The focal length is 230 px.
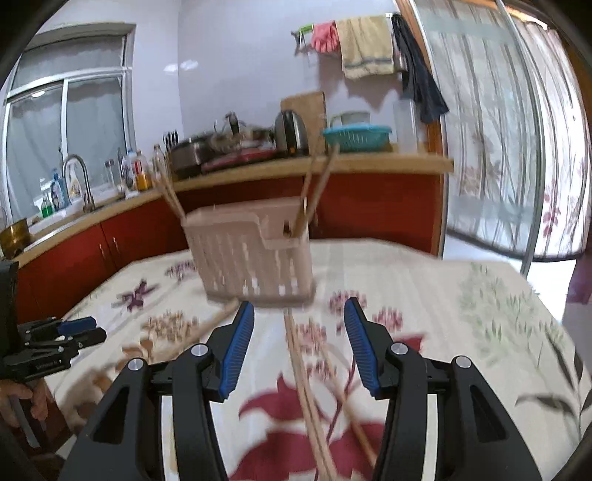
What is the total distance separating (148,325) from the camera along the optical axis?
31.0 centimetres

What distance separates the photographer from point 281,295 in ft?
1.04

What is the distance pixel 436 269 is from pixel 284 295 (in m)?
0.27

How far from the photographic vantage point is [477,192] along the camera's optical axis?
946mm

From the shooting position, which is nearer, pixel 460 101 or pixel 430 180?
pixel 430 180

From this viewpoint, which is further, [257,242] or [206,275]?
[206,275]

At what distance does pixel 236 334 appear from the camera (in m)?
0.09

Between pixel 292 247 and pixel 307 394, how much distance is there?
0.17m

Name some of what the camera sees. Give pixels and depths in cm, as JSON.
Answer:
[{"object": "steel kettle", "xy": [292, 133], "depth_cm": 86.4}, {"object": "teal plastic basket", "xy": [357, 138], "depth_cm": 76.8}]

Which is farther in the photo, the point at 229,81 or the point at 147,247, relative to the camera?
the point at 229,81

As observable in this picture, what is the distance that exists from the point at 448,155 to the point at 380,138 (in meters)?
0.53

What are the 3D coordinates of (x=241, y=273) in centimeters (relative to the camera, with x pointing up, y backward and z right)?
(-3.5, -31.4, -8.1)

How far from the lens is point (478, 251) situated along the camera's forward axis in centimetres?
105.5

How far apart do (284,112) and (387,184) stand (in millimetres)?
602

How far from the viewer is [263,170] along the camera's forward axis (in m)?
0.66

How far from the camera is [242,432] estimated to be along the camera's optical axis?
15.4 centimetres

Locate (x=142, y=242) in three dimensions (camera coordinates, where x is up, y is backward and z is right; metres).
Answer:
(0.029, -0.847, -0.703)

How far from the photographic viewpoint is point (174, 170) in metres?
1.07
